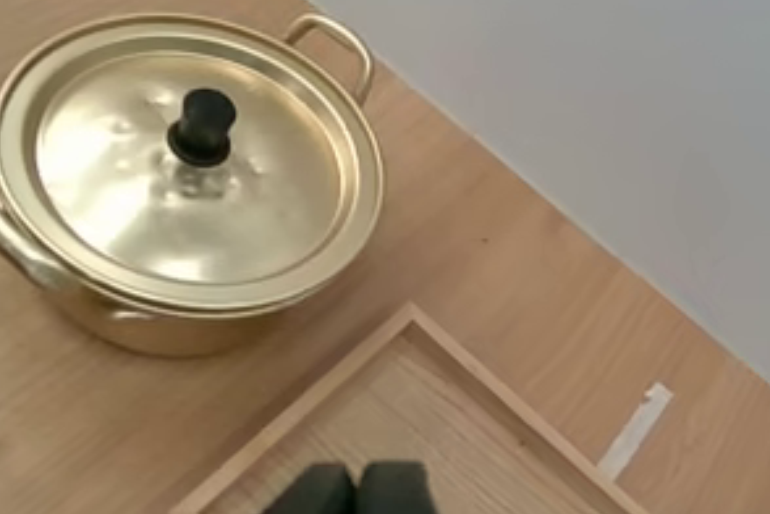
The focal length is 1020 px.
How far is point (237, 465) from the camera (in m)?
0.42
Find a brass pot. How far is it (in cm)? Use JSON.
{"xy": [189, 174], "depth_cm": 43.8}
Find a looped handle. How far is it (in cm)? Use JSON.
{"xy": [305, 24], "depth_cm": 51.3}
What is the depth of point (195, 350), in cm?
46.1
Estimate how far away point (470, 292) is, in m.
0.56
